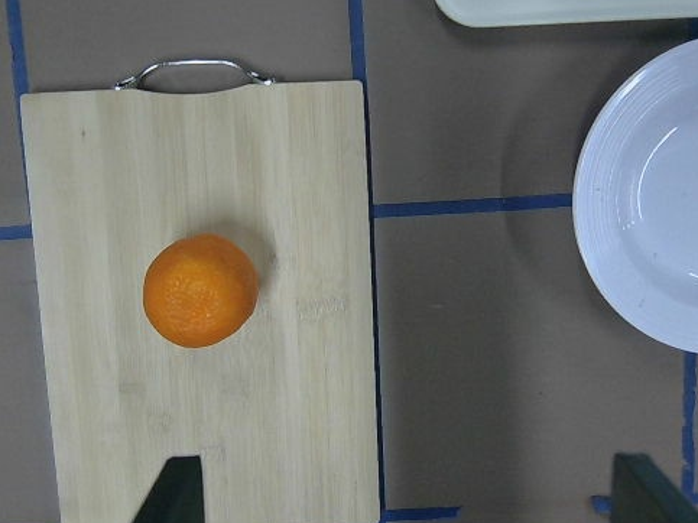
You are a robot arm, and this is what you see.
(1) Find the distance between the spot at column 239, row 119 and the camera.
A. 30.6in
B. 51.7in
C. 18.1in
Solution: C
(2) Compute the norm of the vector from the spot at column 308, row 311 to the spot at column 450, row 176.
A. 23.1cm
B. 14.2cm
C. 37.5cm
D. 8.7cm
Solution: B
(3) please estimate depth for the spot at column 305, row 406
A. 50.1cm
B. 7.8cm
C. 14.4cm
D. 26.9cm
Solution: A
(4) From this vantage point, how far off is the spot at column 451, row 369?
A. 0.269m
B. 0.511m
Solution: B
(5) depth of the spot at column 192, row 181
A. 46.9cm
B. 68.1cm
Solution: A
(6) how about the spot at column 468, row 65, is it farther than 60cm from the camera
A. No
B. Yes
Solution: A
